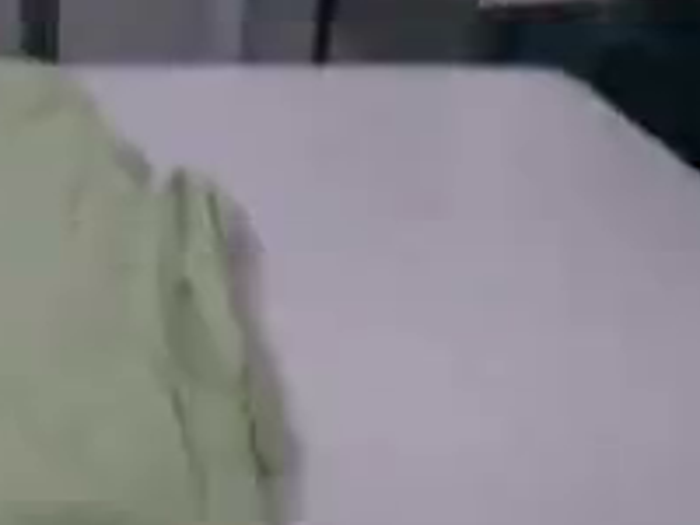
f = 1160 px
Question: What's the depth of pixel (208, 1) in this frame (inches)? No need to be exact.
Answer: 77 inches

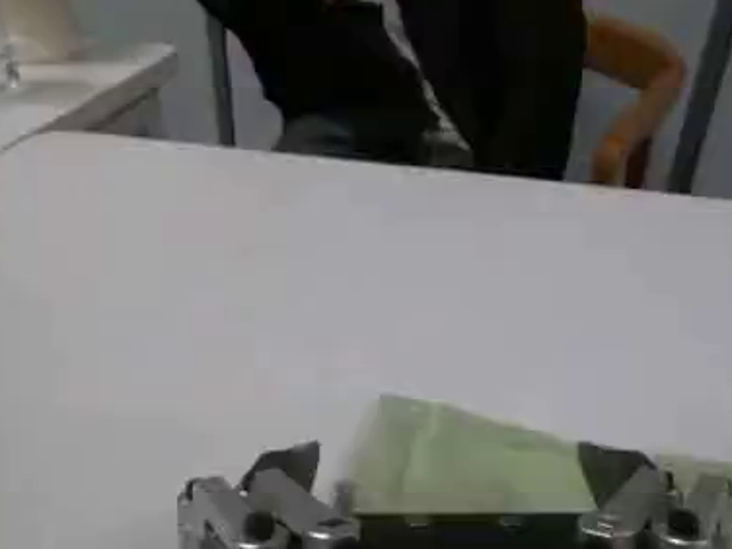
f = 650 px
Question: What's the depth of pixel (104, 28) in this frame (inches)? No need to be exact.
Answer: 71 inches

